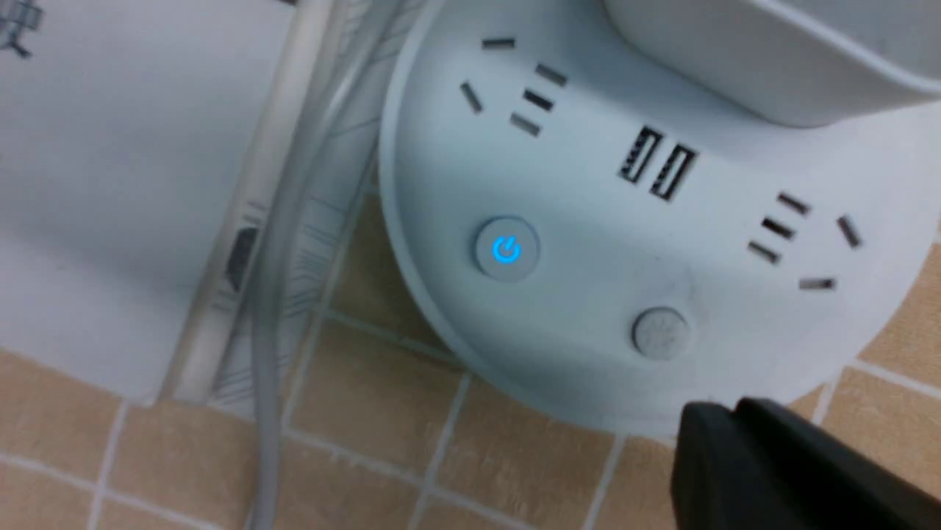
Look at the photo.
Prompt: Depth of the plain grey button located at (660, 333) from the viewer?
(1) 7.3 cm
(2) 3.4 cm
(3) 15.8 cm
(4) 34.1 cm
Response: 3

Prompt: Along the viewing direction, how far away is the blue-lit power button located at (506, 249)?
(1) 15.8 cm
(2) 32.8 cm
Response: 1

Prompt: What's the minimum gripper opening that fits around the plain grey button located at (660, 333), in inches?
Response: 0.5 in

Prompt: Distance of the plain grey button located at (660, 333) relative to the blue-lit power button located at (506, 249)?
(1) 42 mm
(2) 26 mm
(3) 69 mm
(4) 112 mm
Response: 1

